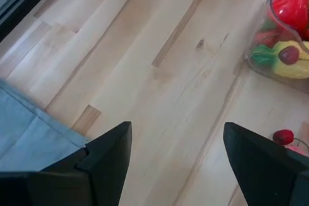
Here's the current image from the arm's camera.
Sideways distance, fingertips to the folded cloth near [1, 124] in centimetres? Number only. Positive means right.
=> -22.2
